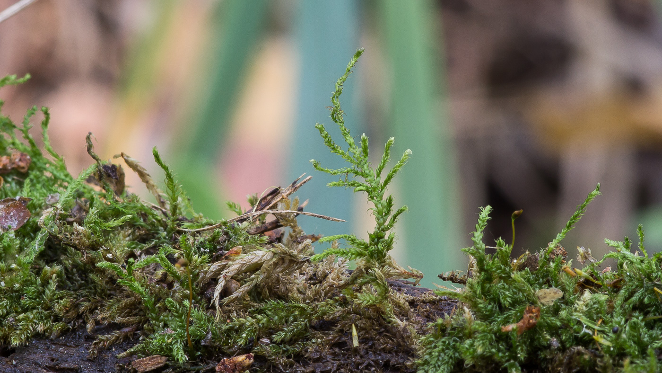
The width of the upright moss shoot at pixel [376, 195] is 1 centimetre.
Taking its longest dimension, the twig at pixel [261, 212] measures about 2 centimetres.
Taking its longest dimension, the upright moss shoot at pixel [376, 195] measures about 3 centimetres.
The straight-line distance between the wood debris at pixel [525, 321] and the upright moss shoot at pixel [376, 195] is 2 centimetres.
